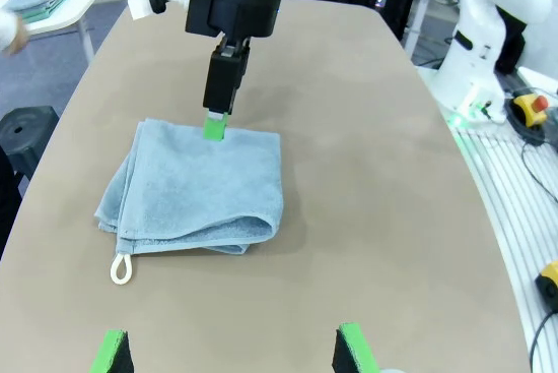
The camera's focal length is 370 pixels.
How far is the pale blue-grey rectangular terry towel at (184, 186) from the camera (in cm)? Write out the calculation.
Actual span: about 19.8 cm
Opposite edges: (109, 186), (280, 186)
Span in pixels = 280 - 109 = 171 px
Depth = focal length * actual span / span in pixels = 370 * 19.8 / 171 = 42.8 cm
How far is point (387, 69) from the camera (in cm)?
57.3
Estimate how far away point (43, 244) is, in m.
0.38
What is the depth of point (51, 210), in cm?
40.3
